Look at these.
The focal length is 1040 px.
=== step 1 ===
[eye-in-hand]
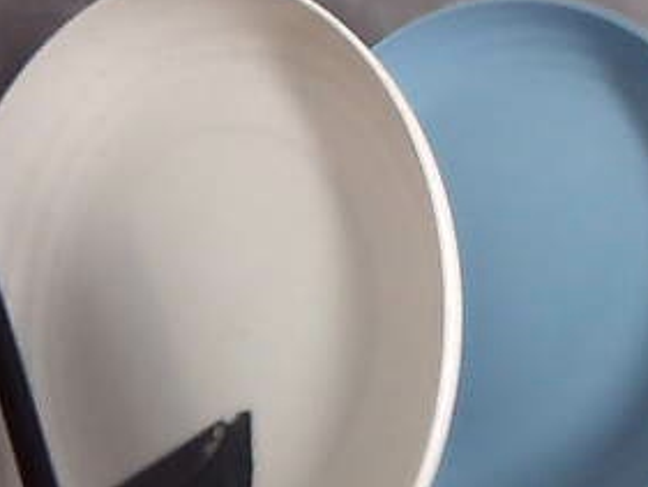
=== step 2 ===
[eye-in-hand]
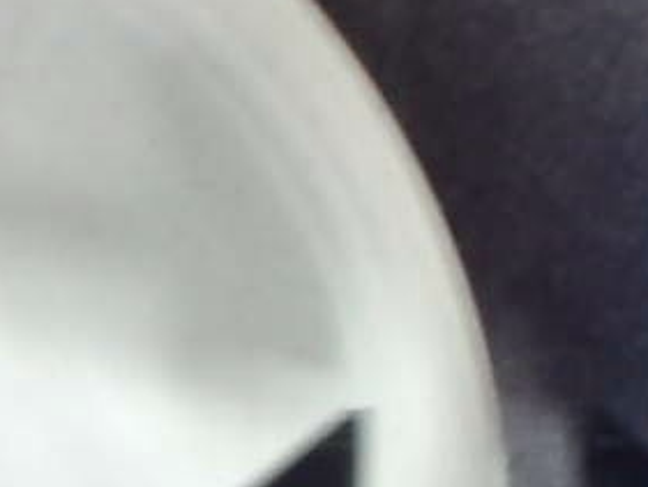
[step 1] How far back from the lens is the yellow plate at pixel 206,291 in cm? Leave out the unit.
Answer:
32.8
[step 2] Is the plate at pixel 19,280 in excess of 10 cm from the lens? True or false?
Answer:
true
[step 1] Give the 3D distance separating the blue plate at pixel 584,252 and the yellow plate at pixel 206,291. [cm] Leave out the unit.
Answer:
13.9
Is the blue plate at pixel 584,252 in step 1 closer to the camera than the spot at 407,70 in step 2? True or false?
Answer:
false
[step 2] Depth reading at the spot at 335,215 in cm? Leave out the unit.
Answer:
12.9
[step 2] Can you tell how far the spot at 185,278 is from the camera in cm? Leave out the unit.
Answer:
13.9
